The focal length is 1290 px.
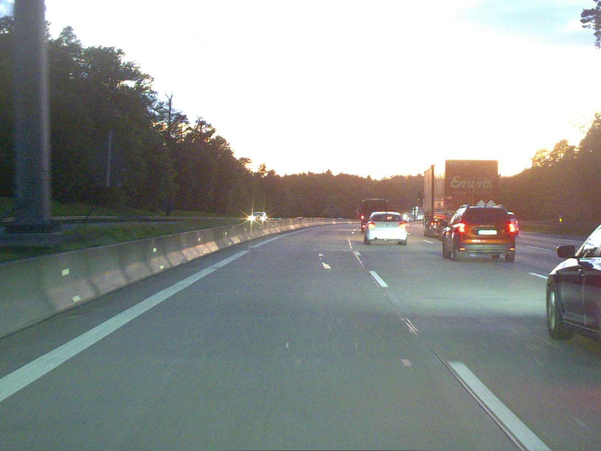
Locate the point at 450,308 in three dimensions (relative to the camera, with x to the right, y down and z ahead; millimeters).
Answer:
(2150, 1177, 18369)

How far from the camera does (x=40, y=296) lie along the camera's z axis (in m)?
16.6

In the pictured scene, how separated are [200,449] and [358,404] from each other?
2036mm

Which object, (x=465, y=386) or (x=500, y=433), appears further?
(x=465, y=386)

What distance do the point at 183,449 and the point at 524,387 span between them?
3746 mm

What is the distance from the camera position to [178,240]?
32.3 metres

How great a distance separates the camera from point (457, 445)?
25.8 ft

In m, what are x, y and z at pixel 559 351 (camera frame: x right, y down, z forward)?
(2.62, 1.26, 12.96)

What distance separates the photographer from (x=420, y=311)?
17.8 meters

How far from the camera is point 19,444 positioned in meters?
7.86

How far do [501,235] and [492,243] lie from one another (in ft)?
1.16

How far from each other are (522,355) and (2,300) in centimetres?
601

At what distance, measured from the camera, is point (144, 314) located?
1688 cm

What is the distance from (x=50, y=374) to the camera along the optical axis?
428 inches

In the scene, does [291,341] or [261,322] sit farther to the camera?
[261,322]

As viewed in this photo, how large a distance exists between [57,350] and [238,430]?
4801 millimetres

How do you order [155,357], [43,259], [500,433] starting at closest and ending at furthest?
[500,433], [155,357], [43,259]

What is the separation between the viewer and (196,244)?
118ft

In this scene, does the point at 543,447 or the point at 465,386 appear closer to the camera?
the point at 543,447

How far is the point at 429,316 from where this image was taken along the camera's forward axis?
16942mm

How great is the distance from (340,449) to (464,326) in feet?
26.6

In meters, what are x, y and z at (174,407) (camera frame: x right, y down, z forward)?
(-0.90, 1.29, 9.19)

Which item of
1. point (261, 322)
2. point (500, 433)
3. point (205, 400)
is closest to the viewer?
point (500, 433)
